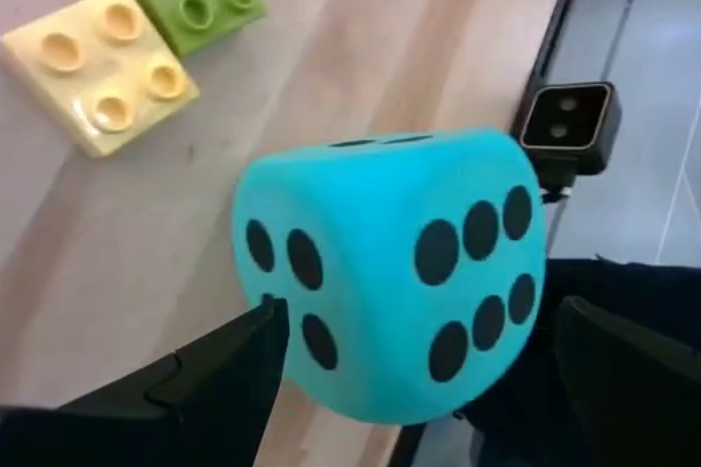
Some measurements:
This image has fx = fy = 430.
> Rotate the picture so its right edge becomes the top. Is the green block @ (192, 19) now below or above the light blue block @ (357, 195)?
below
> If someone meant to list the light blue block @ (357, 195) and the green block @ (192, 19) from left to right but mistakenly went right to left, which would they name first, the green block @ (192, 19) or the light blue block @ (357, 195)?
the light blue block
